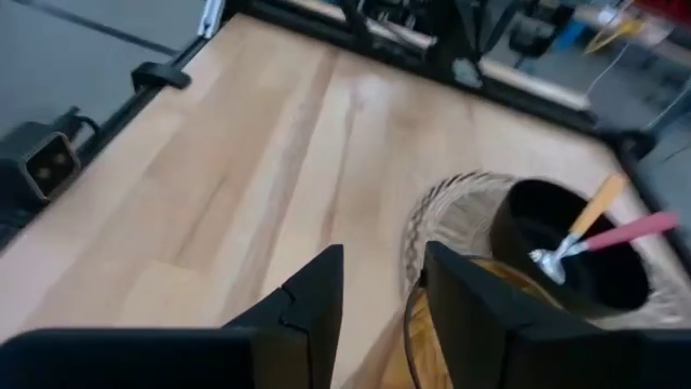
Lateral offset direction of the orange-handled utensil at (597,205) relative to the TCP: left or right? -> Right.
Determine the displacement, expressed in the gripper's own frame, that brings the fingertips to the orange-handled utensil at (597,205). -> Right by 27.0 cm, down by 9.0 cm, forward by 26.3 cm.
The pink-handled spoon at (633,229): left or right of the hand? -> Right.
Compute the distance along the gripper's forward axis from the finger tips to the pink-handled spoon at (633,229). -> Approx. 23.5 cm.
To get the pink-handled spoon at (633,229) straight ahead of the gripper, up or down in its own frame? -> Down.
